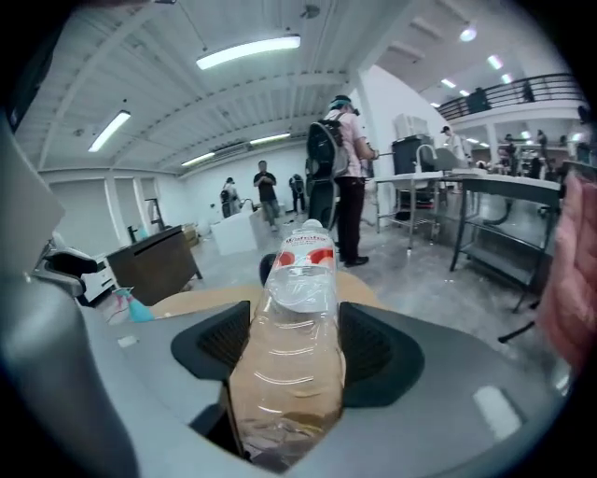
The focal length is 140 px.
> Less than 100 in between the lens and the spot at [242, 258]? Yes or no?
yes
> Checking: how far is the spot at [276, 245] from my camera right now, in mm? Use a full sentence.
From where the picture was taken, the spot at [276, 245] is about 2289 mm away.
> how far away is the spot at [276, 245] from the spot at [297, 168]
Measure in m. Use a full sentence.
In the real scene, the spot at [297, 168] and the spot at [276, 245] are separated by 3.541 m, point to point.
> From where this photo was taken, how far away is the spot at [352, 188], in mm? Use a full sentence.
Along the camera's viewing axis, the spot at [352, 188] is 977 mm out.
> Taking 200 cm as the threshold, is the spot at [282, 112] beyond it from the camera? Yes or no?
yes
